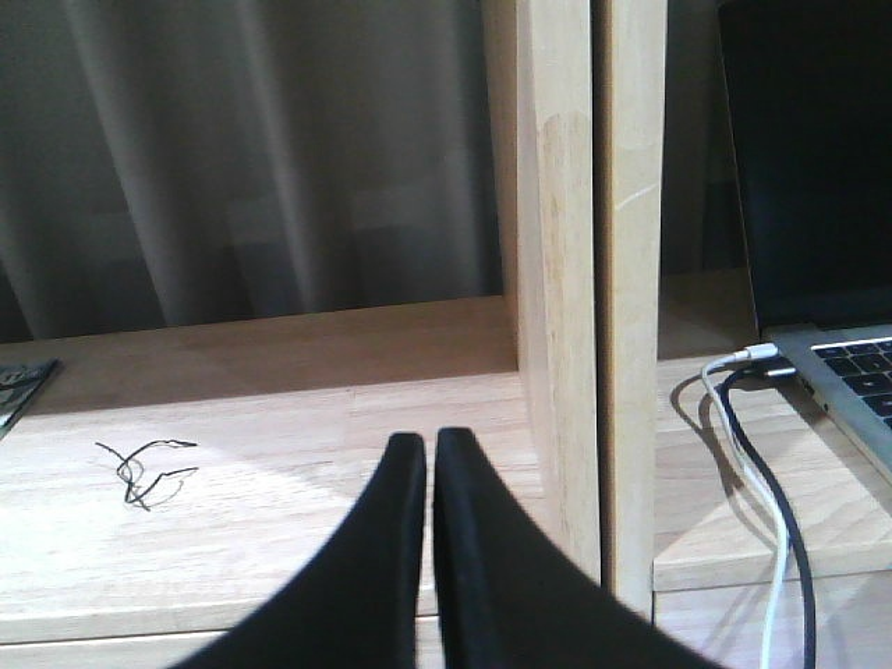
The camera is 23.3 cm above the shelf.
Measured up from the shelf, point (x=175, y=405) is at 0.0 cm.
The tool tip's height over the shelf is 15.8 cm.
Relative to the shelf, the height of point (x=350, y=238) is 4.6 cm.
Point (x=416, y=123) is 14.6 cm above the shelf.
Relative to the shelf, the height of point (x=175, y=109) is 18.0 cm.
